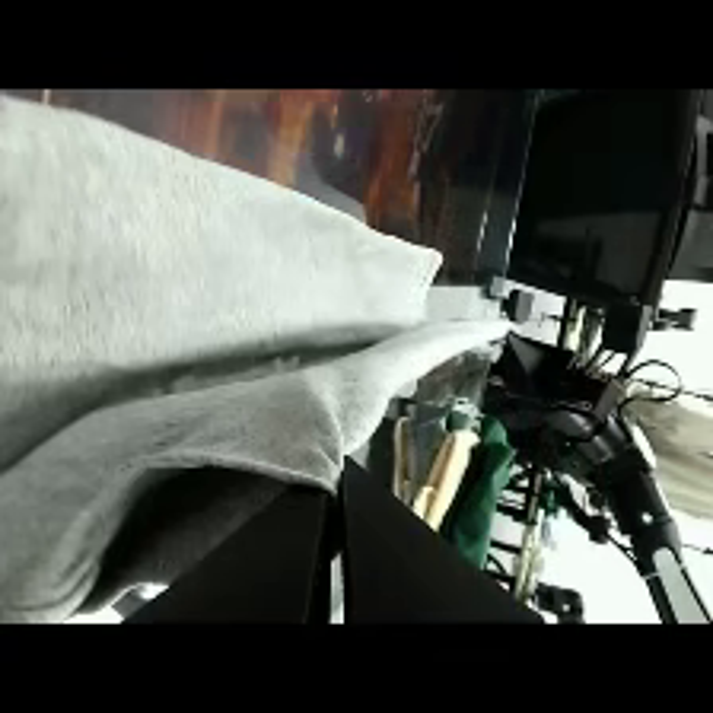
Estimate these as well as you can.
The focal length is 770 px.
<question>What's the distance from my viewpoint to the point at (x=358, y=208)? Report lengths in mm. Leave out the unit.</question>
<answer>575</answer>
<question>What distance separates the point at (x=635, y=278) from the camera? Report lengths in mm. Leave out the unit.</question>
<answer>1533</answer>
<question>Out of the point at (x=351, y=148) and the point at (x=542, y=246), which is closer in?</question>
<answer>point at (x=351, y=148)</answer>
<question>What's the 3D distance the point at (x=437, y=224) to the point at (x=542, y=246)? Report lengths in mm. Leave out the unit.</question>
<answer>882</answer>
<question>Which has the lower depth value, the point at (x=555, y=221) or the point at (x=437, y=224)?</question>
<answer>point at (x=437, y=224)</answer>
